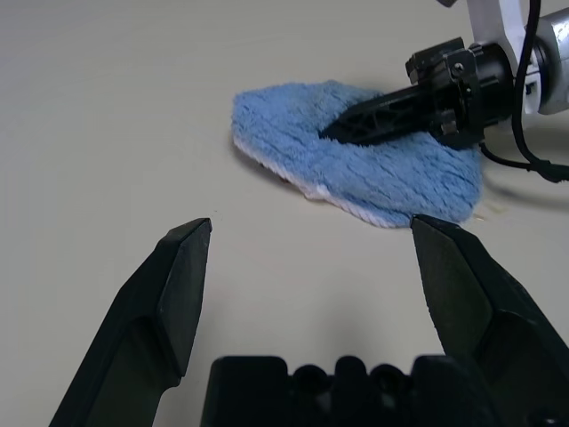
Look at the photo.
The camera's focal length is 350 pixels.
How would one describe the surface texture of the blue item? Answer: The blue item has a fluffy, plush texture.
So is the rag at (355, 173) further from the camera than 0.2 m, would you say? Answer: yes
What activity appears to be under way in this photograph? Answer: A robot arm appears to be wiping a pale surface.
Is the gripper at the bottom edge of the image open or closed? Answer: The gripper at the bottom edge is open.
